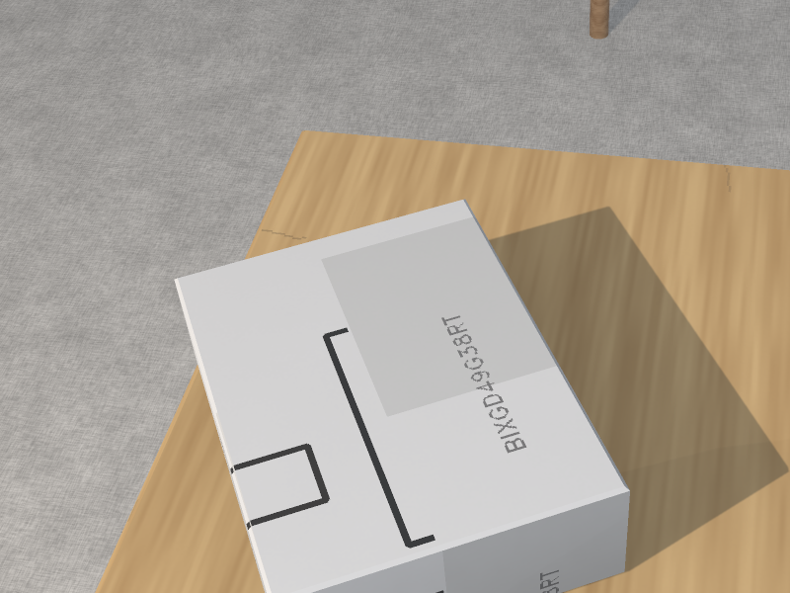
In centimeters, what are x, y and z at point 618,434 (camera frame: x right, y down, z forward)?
(4.9, 3.0, 29.6)

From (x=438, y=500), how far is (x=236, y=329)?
64 mm

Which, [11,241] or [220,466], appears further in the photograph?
[11,241]

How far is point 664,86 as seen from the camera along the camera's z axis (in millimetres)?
1866

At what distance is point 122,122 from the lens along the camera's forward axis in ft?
6.272

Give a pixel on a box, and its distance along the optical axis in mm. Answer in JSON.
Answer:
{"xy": [401, 418], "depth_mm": 267}

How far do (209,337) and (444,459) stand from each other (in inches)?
2.41

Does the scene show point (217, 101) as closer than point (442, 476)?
No

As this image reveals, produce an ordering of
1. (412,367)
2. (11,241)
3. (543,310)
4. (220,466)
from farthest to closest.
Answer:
(11,241)
(543,310)
(220,466)
(412,367)

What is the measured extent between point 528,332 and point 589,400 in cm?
3.2

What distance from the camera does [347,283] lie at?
0.970 ft

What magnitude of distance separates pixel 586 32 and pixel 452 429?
1.781 metres

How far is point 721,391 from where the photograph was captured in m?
0.302

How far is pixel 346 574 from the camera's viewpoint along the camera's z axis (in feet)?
0.794

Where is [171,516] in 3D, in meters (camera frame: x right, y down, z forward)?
(-0.048, 0.047, 0.290)

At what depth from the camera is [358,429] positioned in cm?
26.6

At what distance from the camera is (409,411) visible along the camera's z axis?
268 millimetres

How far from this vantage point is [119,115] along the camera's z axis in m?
1.924
